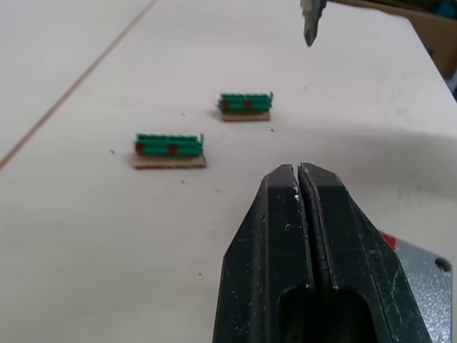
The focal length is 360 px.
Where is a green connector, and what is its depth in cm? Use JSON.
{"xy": [147, 144], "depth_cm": 25.3}
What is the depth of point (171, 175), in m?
0.253
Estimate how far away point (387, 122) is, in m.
0.362
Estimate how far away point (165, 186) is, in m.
0.245
